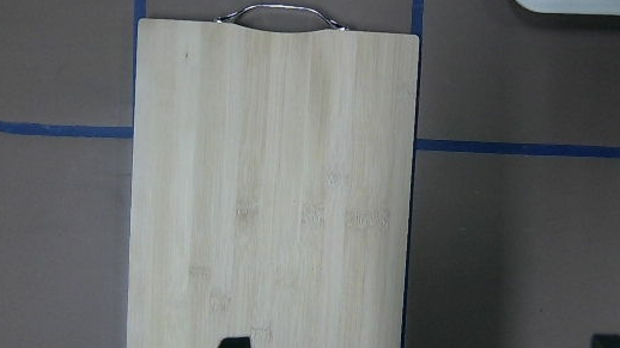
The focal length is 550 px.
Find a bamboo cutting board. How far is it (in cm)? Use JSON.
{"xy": [272, 138], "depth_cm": 48.4}
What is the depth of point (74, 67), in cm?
48.9
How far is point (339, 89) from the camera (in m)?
0.483
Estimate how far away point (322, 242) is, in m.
0.490
